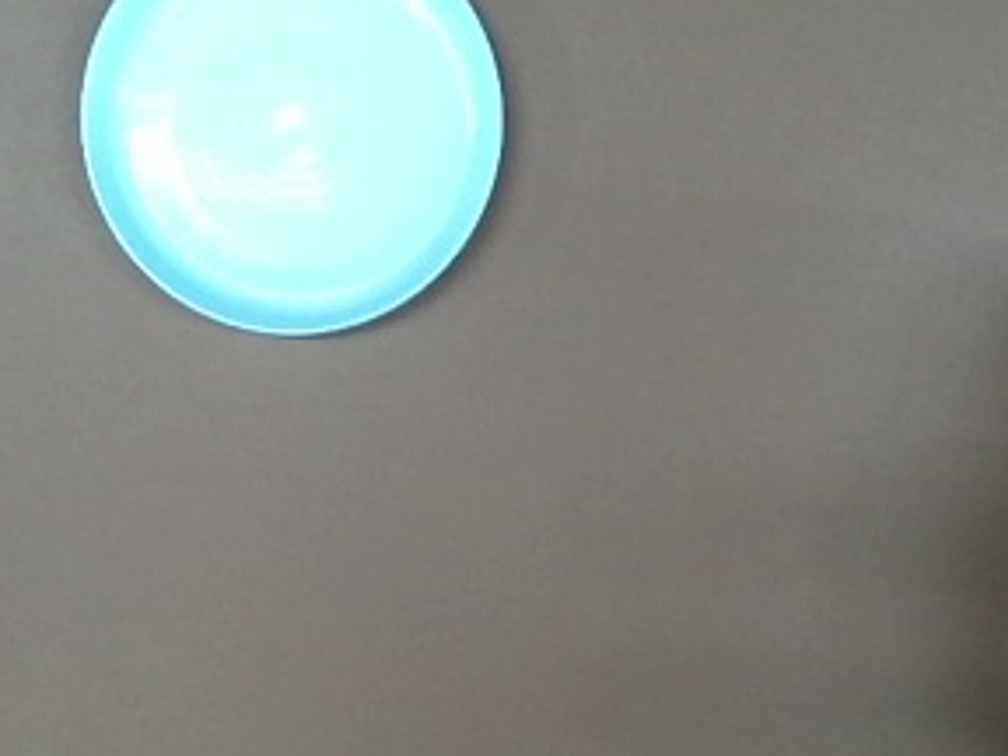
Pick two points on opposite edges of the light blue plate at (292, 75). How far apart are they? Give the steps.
Physical size ≈ 18.4 cm
Edges: (82, 120), (502, 120)
Size in pixels = 502 - 82 = 420 px
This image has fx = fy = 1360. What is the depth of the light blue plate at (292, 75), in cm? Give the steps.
Distance = focal length × physical size / size in pixels = 1360 × 18.4 / 420 = 59.6 cm
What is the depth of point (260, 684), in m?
0.640
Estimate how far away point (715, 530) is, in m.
0.629
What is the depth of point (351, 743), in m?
0.643
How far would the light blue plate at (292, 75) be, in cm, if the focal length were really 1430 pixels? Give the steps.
Distance = focal length × physical size / size in pixels = 1430 × 18.4 / 420 = 62.6 cm
